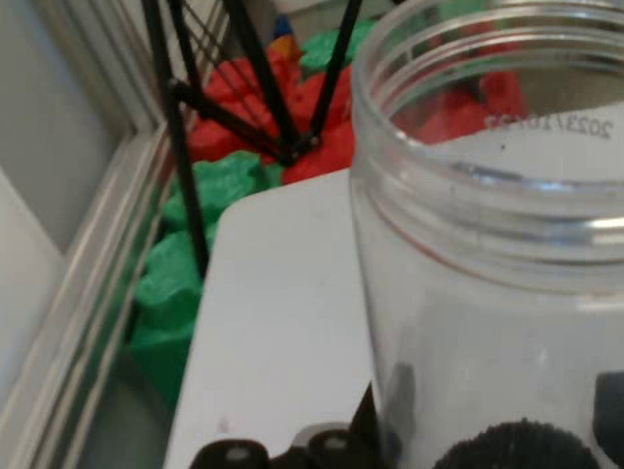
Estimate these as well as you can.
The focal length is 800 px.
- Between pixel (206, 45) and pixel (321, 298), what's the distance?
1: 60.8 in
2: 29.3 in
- 2
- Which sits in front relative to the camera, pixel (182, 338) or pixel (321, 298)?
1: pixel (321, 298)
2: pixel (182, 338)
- 1
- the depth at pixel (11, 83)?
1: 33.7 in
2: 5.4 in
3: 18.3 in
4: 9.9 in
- 1
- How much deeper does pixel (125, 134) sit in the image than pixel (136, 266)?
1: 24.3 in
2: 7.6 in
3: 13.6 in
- 2
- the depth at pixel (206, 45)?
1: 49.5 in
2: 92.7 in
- 1
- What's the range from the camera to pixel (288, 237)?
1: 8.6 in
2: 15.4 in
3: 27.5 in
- 3
